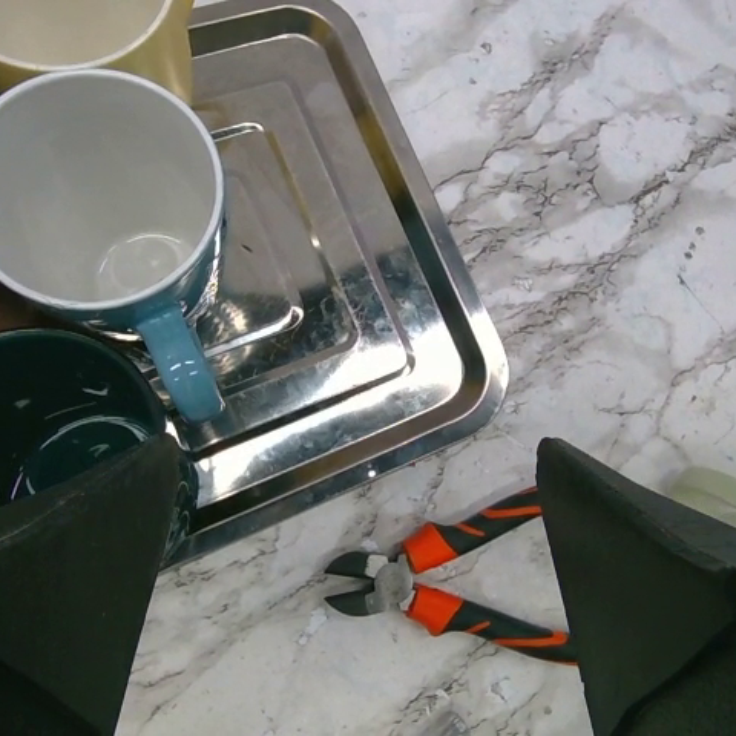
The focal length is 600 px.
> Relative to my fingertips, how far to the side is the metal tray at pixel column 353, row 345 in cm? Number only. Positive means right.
-0.8
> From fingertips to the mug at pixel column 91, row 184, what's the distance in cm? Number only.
17.0
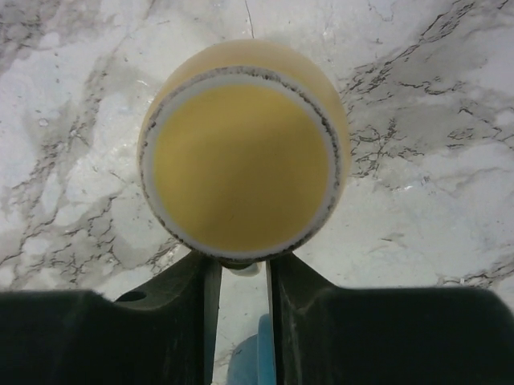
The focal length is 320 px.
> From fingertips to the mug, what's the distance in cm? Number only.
7.0
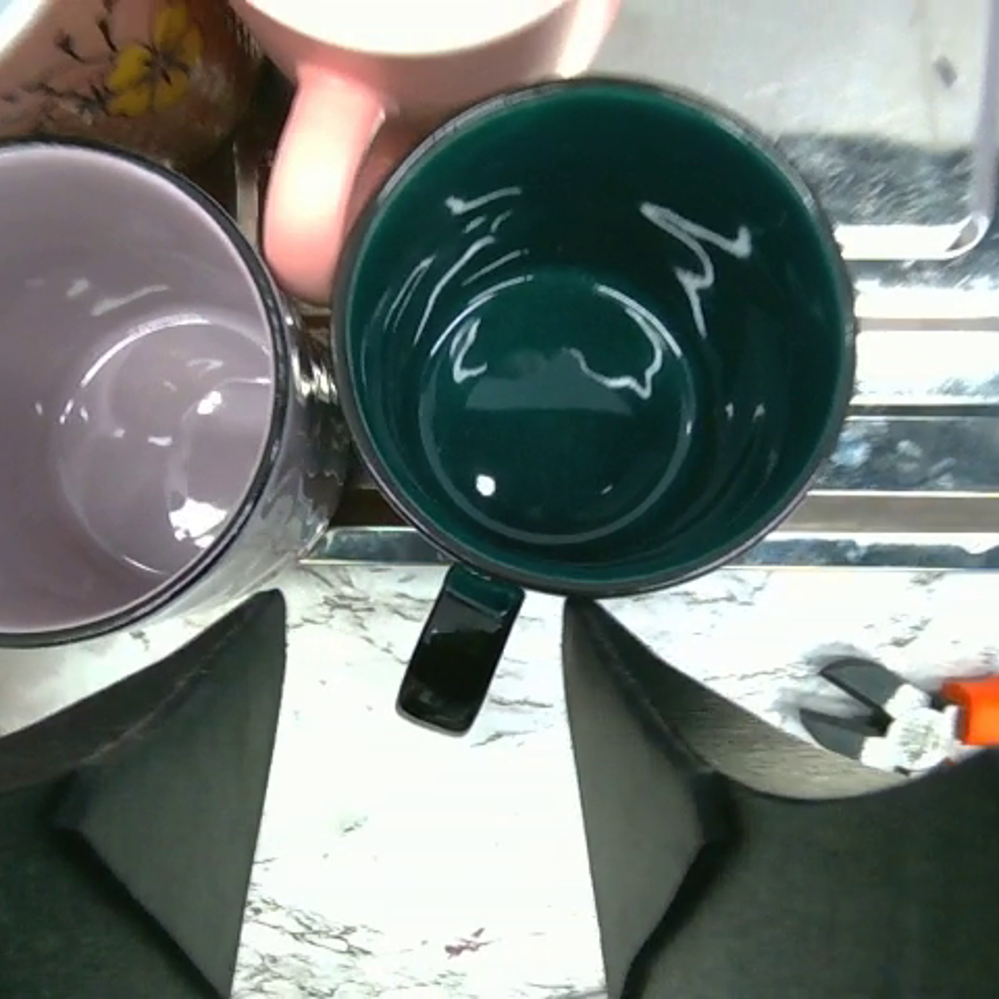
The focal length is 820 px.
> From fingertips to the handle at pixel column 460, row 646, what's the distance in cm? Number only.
1.0
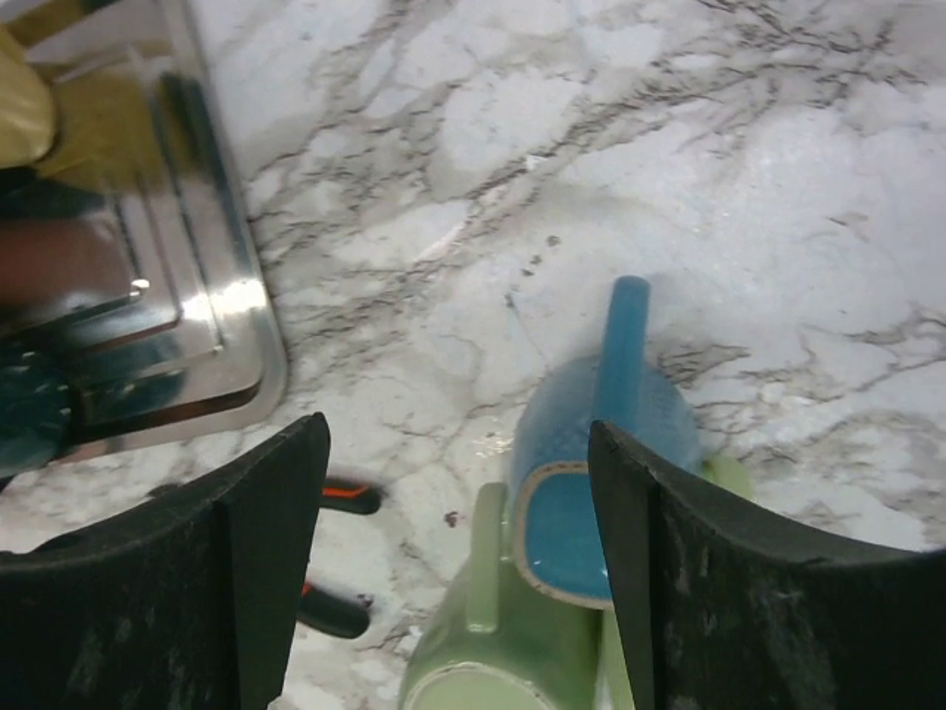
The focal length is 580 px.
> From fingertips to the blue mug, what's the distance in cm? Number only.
7.2
